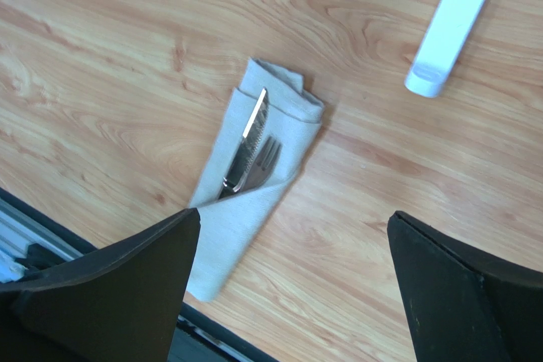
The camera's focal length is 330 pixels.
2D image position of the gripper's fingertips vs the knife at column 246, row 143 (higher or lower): lower
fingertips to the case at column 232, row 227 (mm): 206
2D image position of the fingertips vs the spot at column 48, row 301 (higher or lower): higher
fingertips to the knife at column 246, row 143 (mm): 188
